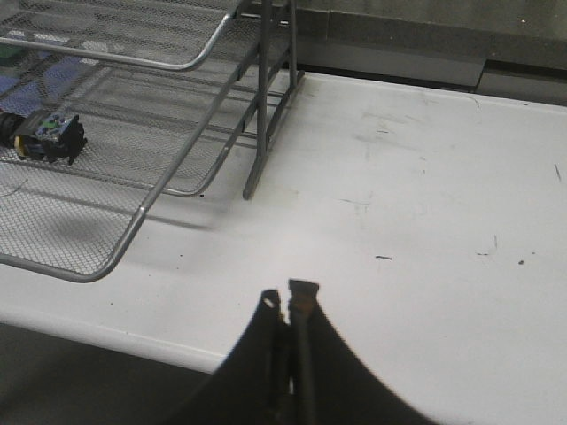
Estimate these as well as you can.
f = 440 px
Query: How much is the distance from the spot at x=493, y=71 to the spot at x=356, y=408? (Unit: centimetres)
Result: 65.4
Query: Estimate the camera's range to the spot at x=546, y=46. (Unit: centimetres)
Result: 56.7
Query: Which sits closer to the camera, the spot at x=452, y=79 or the spot at x=524, y=336, in this frame?
Result: spot at x=524, y=336
Query: I'd like to know how much farther the spot at x=493, y=71 is than the spot at x=356, y=408 from where the camera is. (Unit: centimetres)
Result: 54.9
Query: the depth at the spot at x=415, y=122? (Unit: centimetres)
Result: 58.3
Query: Distance between the spot at x=546, y=46 and the spot at x=524, y=336 please
(Unit: centimetres)
Result: 40.0
